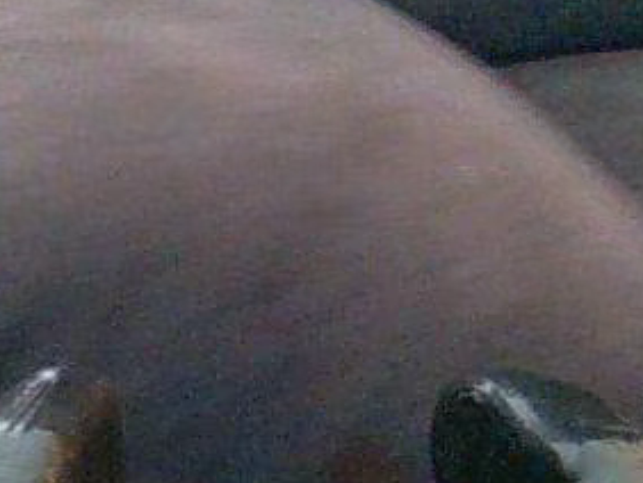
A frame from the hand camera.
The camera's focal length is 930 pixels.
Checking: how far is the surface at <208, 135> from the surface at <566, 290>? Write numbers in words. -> three inches
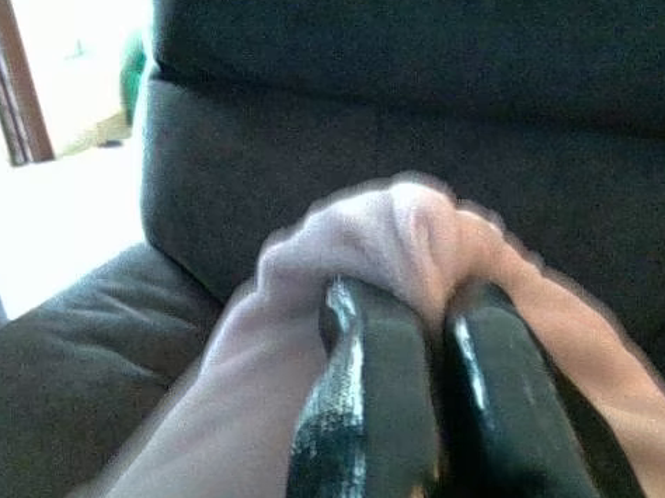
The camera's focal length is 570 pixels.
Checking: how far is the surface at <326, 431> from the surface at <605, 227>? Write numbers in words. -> eighteen inches
